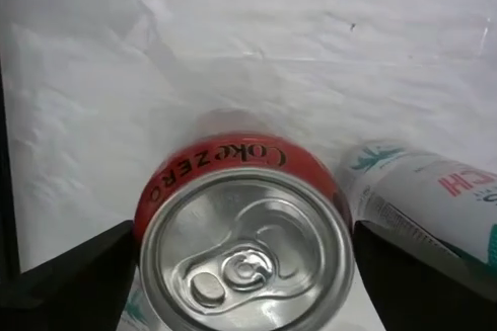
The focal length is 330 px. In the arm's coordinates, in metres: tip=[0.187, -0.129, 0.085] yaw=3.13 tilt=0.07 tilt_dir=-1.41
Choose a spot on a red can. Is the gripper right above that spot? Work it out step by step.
Red can: pixel (242, 258)
Where the gripper would land: (243, 233)
Gap right in the image ~ -0.001 m
Gap up in the image ~ 0.000 m
Image right, in the arm's axes = (cos(yaw), sin(yaw)) = (cos(3.13), sin(3.13)) = (-1.000, 0.012)
Image up, in the arm's axes = (-sin(yaw), cos(yaw)) = (-0.012, -1.000)
Move = gap right * image right + gap up * image up = -0.001 * (-1.000, 0.012) + 0.000 * (-0.012, -1.000) = (0.001, 0.000) m
Goal = tip + move = (0.187, -0.129) + (0.001, 0.000) = (0.188, -0.129) m
Length of the move = sqrt(0.001**2 + 0.000**2) = 0.001 m
Lined up (within 0.02 m)? 0.001 < 0.02, so yes
